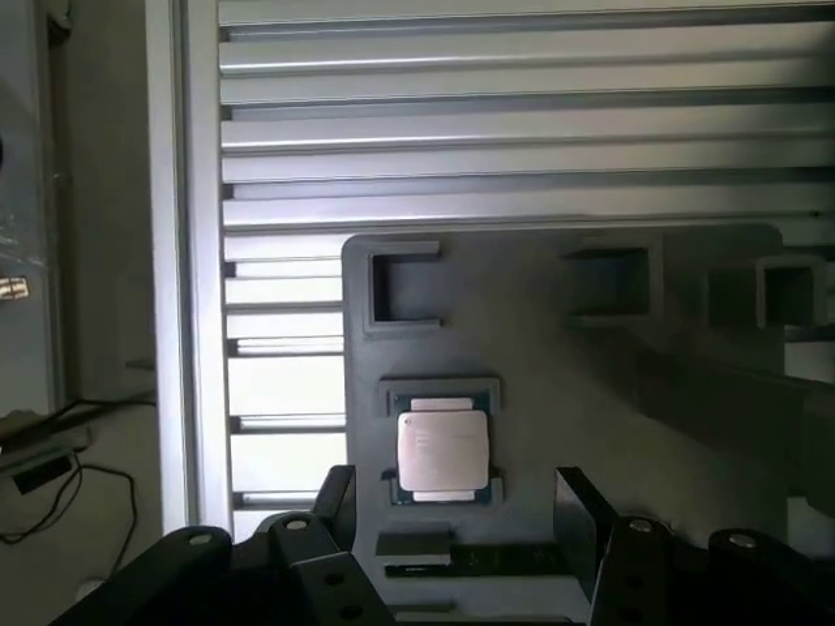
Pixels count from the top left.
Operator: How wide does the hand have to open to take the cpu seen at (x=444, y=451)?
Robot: About 4.2cm
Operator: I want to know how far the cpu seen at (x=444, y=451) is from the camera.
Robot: About 23.5cm
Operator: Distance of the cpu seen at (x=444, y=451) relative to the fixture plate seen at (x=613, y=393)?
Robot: About 8.8cm
